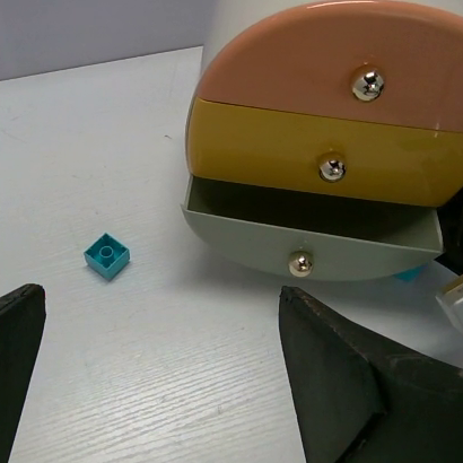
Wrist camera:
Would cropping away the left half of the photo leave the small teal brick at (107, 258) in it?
no
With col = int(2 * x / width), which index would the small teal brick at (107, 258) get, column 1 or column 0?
column 0
